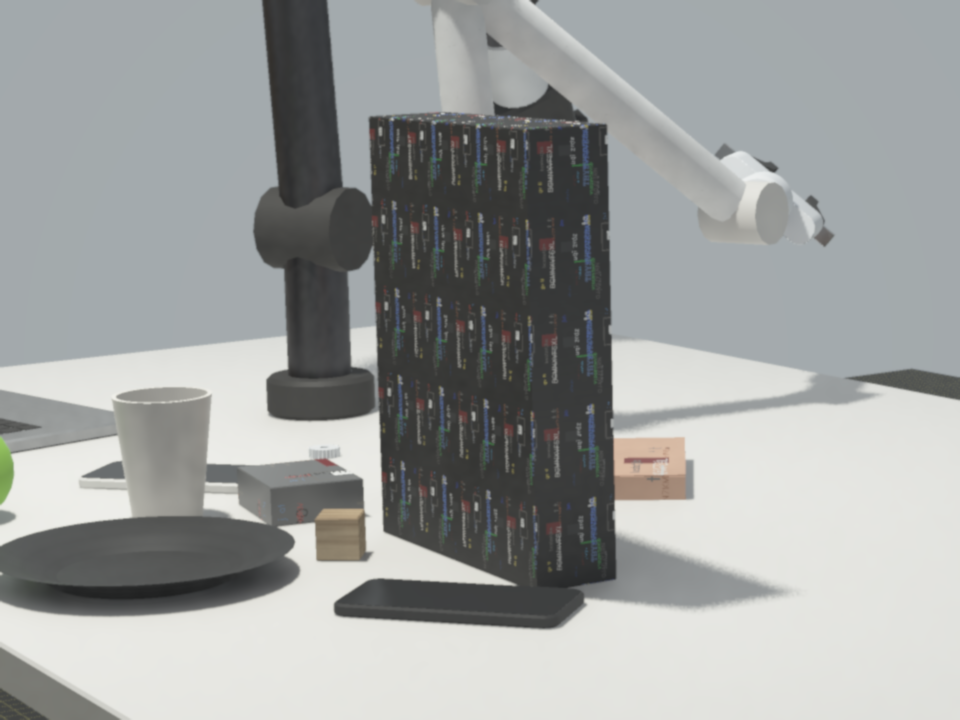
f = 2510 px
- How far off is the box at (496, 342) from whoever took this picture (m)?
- approximately 1.6 meters
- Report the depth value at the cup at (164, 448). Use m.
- approximately 1.8 meters
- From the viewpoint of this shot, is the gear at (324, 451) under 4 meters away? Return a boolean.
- true
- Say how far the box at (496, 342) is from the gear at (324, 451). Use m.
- approximately 0.5 meters
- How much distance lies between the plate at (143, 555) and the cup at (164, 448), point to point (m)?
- approximately 0.1 meters
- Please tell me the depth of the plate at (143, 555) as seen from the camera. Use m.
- approximately 1.7 meters
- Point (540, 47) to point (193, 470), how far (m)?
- approximately 0.5 meters
